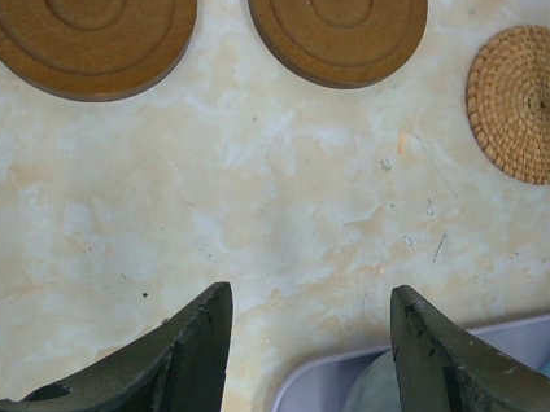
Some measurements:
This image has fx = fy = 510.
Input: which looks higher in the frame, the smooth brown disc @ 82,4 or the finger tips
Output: the smooth brown disc @ 82,4
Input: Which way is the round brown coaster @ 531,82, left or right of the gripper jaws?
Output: right
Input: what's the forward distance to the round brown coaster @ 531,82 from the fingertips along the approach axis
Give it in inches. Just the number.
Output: 8.3
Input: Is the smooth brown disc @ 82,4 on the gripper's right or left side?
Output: left
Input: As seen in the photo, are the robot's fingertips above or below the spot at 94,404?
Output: above
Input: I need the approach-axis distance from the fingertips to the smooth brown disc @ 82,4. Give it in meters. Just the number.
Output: 0.174
